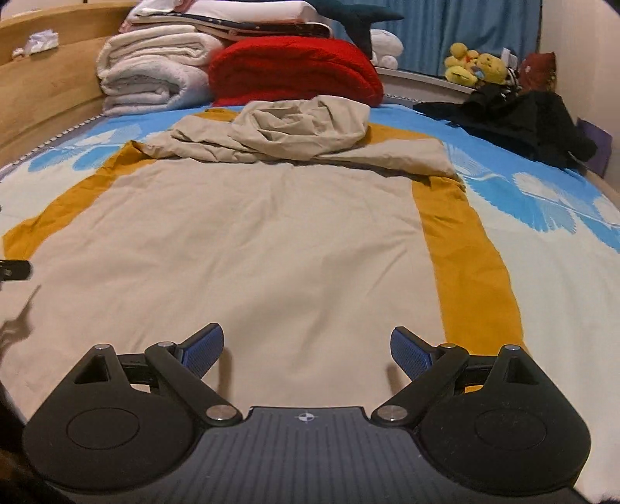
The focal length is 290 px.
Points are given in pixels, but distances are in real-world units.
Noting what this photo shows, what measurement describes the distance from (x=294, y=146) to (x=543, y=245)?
0.406 meters

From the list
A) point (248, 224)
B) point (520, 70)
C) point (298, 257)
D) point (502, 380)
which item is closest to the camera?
point (502, 380)

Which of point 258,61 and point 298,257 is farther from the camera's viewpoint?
point 258,61

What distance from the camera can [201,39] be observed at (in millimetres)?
774

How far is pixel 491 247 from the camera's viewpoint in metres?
0.258

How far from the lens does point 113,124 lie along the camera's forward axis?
80.0 centimetres

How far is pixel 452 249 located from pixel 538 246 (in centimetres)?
18.6

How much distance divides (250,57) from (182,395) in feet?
3.193

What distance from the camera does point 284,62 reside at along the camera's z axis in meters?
0.755

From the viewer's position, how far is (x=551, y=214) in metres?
0.393

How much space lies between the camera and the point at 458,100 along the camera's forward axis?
111.0cm

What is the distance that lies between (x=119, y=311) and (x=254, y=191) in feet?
0.666

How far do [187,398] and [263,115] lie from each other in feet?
1.704

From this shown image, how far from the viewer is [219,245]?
0.255m

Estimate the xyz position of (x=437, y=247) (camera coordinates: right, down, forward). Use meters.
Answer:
(0.131, -0.011, 0.266)

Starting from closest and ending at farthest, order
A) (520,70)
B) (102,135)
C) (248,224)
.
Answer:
(248,224) < (102,135) < (520,70)

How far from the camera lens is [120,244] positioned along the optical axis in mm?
256

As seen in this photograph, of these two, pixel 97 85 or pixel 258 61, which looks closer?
pixel 258 61

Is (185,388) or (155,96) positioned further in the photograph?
(155,96)

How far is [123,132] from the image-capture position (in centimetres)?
68.8

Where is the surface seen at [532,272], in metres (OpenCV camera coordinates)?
(0.269, 0.017, 0.267)

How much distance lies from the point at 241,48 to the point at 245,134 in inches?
21.54

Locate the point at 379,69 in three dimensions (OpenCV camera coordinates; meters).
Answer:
(0.356, -0.894, 1.140)
